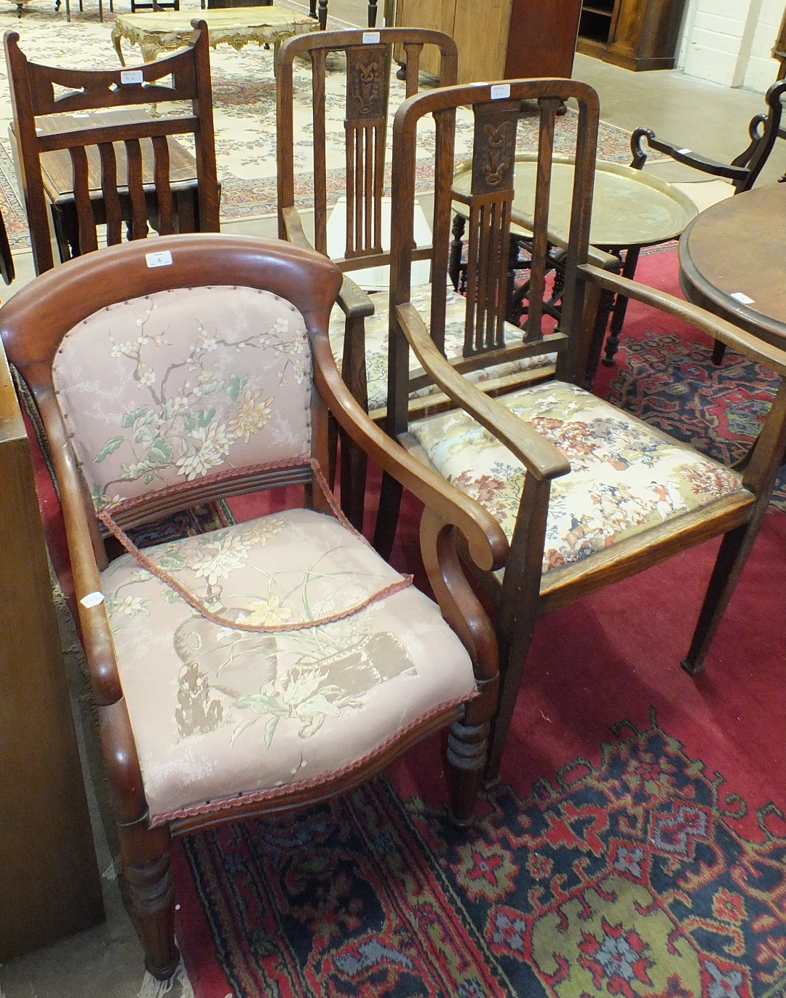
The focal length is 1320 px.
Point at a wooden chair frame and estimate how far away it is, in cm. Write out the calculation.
Location: (360, 180)
Opposite edges: (348, 515), (356, 32)
Size in pixels = √((356 − 348)² + (515 − 32)²) = 483 px
Real size ≈ 98.3 cm
Distance from the camera = focal length × real size ÷ size in pixels = 1320 × 98.3 ÷ 483 = 268.6 cm
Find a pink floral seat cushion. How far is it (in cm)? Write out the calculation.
Location: (272, 678)
Opposite edges: (123, 683), (452, 632)
Size in pixels = √((452 − 123)² + (683 − 632)²) = 333 px
Real size ≈ 50.5 cm
Distance from the camera = focal length × real size ÷ size in pixels = 1320 × 50.5 ÷ 333 = 200.2 cm
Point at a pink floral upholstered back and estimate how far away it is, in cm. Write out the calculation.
Location: (183, 389)
Opposite edges: (66, 418), (309, 357)
Size in pixels = √((309 − 66)² + (418 − 357)²) = 251 px
Real size ≈ 40.1 cm
Distance from the camera = focal length × real size ÷ size in pixels = 1320 × 40.1 ÷ 251 = 210.9 cm
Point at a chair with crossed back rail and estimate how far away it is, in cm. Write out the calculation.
Location: (113, 150)
Opposite edges: (19, 166), (212, 132)
Size in pixels = √((212 − 19)² + (166 − 132)²) = 196 px
Real size ≈ 41.1 cm
Distance from the camera = focal length × real size ÷ size in pixels = 1320 × 41.1 ÷ 196 = 276.8 cm
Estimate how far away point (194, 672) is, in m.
1.969
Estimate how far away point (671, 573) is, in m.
2.872
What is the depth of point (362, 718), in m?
1.953
